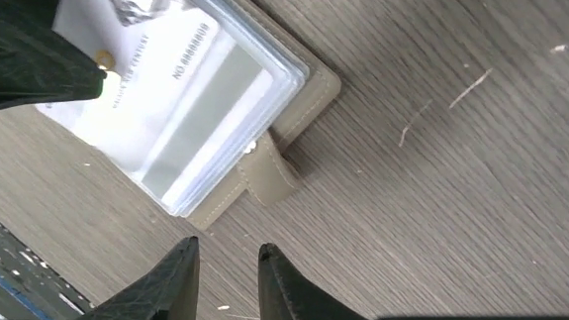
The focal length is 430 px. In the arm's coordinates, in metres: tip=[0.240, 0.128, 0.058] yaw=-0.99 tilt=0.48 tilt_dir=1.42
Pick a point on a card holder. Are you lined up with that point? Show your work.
Card holder: pixel (262, 174)
Going straight down, the gripper lands at: (262, 192)
Gap right in the image ≈ 0.000 m
Gap up in the image ≈ 0.009 m
Image right, in the arm's axes = (cos(yaw), sin(yaw)) = (cos(-0.99), sin(-0.99)) = (0.549, -0.836)
Image up, in the arm's axes = (-sin(yaw), cos(yaw)) = (0.836, 0.549)
Move = gap right × image right + gap up × image up = 0.000 × (0.549, -0.836) + 0.009 × (0.836, 0.549) = (0.008, 0.005) m
Target = tip + move = (0.240, 0.128) + (0.008, 0.005) = (0.248, 0.133) m
Length of the move = √(0.008² + 0.005²) = 0.009 m
Lined up (within 0.02 m)? 0.009 < 0.02, so yes
